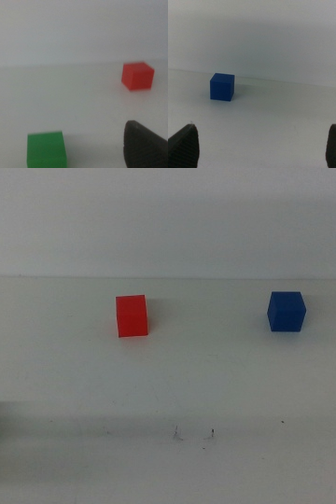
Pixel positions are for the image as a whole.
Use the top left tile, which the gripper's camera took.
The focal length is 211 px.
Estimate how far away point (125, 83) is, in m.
0.507
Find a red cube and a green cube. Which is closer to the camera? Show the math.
Red cube: at (137, 76), depth ≈ 46.7 cm
Green cube: at (46, 149), depth ≈ 27.0 cm
Comparison: 27.0 < 46.7
Answer: green cube
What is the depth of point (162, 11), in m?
0.579
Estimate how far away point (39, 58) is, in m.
0.638
